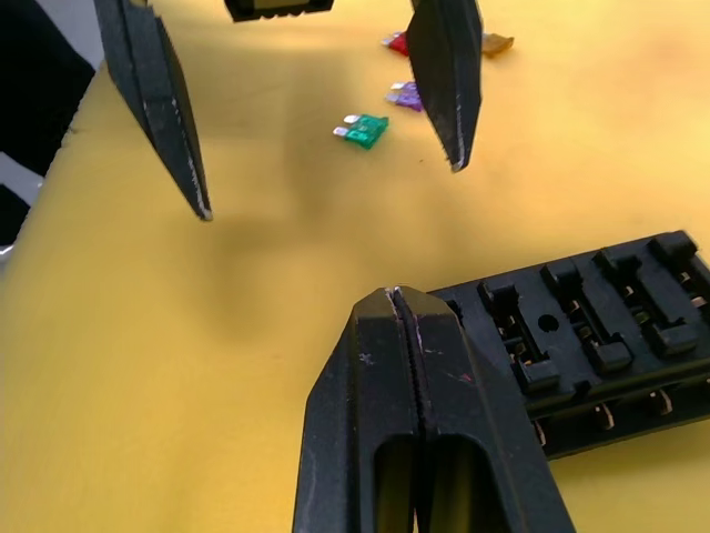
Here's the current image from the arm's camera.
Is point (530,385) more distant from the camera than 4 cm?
Yes.
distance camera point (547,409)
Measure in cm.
Roughly 10.3 cm.
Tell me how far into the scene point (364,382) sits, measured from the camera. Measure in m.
Roughly 0.064 m.
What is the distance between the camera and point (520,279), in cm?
Roughly 12.0 cm.
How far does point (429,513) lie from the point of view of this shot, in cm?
Roughly 6.4 cm.
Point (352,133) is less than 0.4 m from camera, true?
Yes.
